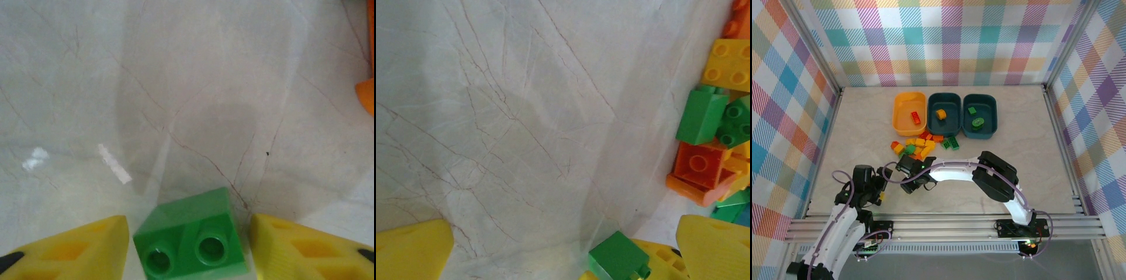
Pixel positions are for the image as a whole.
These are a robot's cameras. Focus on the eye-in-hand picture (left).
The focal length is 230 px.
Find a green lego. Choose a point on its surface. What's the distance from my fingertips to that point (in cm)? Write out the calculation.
Where the fingertips would meet: at (188, 227), depth ~ 9.3 cm
Green lego: at (189, 238), depth ~ 7.2 cm
Ahead = object depth - fingertip depth = 7.2 - 9.3 = -2.1 cm
Right of the fingertips ~ 0.0 cm
Down from the fingertips ~ -0.4 cm
Total distance = sqrt(ahead**2 + right**2 + down**2) = sqrt((-2.1)**2 + 0.0**2 + (-0.4)**2) = 2.1 cm
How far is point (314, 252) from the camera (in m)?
0.070
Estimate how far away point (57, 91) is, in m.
0.103
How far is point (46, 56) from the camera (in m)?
0.103
